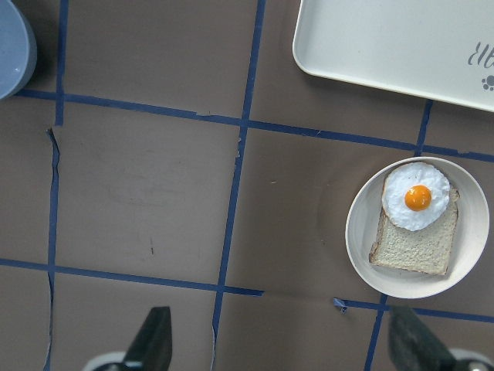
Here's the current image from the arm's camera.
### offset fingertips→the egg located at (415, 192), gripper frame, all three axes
20.4cm right, 1.7cm up and 30.8cm forward

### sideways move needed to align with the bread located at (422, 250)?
22.8cm right

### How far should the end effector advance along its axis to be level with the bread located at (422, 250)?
Roughly 32.9cm

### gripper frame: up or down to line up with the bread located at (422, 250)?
Down

